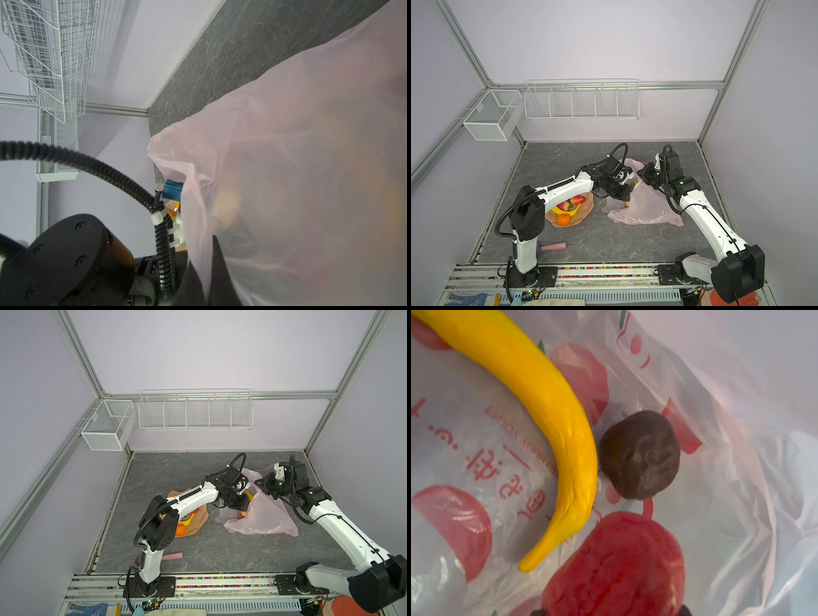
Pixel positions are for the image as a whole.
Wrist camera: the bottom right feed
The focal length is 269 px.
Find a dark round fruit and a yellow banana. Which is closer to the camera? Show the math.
Dark round fruit: at (639, 459), depth ~ 19.4 cm
Yellow banana: at (505, 351), depth ~ 14.6 cm
Depths: 14.6 < 19.4
Closer: yellow banana
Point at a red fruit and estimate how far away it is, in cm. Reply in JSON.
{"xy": [613, 610], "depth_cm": 7.5}
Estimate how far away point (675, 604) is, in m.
0.08
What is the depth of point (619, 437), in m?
0.20
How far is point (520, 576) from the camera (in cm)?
19.1
